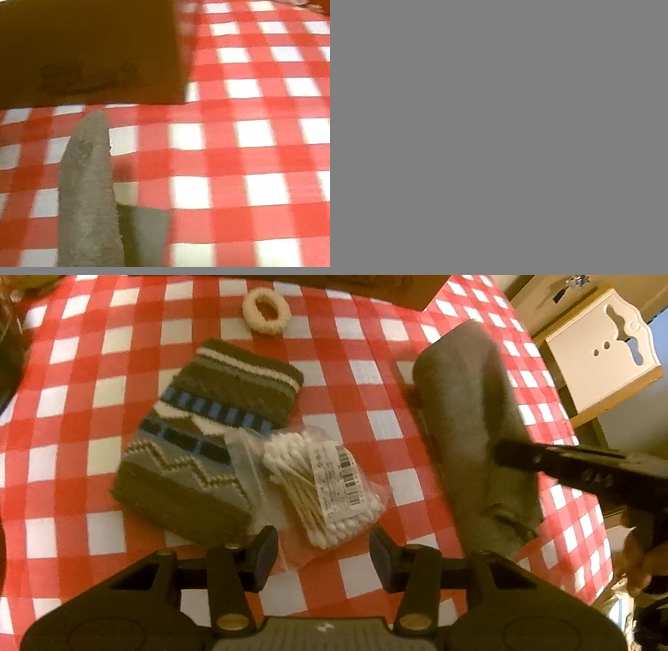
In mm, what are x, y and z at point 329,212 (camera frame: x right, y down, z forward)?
(114, 47, 231)

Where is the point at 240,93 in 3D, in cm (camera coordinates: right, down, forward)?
(6.7, -3.7, 32.3)

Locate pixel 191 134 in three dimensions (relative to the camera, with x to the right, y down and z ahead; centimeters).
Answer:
(2.1, 0.1, 29.5)

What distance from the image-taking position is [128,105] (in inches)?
12.83

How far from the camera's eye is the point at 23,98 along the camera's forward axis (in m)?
0.336

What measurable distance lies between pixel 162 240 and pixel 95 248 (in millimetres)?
108

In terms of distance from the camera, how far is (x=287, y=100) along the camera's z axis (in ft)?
1.023

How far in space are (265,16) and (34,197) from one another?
13.03 inches

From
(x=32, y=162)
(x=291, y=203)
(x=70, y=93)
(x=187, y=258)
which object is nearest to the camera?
(x=187, y=258)

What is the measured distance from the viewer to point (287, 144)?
0.278 m

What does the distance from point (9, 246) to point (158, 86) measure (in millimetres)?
173

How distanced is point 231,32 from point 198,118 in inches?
5.63

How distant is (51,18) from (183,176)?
0.509 feet

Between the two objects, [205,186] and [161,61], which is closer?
[205,186]

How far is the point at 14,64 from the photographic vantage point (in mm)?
305

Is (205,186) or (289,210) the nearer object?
(289,210)

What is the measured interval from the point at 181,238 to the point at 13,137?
0.615 ft

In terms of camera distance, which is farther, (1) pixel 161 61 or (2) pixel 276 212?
(1) pixel 161 61

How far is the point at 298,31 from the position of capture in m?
0.389

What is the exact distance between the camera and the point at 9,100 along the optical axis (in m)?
0.342

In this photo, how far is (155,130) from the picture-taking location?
11.89 inches

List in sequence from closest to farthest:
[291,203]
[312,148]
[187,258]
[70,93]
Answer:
[187,258]
[291,203]
[312,148]
[70,93]

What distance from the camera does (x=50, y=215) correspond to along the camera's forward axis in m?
0.255
